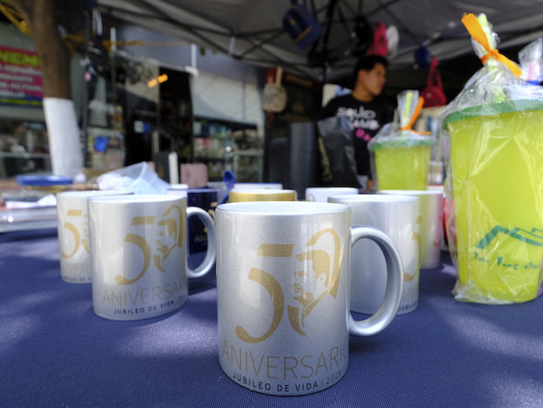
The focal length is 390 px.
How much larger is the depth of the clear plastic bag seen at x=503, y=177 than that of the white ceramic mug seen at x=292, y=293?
The difference in camera distance, the clear plastic bag seen at x=503, y=177 minus the white ceramic mug seen at x=292, y=293, is 10.7 cm.
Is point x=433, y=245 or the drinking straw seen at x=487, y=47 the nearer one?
Looking at point x=433, y=245 and the drinking straw seen at x=487, y=47, what sits nearer the lens is the drinking straw seen at x=487, y=47.
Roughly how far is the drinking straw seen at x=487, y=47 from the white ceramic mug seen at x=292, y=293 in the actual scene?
The estimated distance from the white ceramic mug seen at x=292, y=293 to the drinking straw seen at x=487, y=47 is 25.3 cm.
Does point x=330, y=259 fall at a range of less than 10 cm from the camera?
no
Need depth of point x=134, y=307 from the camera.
The photo places point x=134, y=307 at a depth of 27.6 cm.
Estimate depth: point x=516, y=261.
The z-distance from the camera to point x=516, y=261 is 31.1 cm.
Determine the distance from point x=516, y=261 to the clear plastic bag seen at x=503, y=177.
In the real scene, point x=516, y=261 and the clear plastic bag seen at x=503, y=177 are separated by 6.7 cm, point to point.
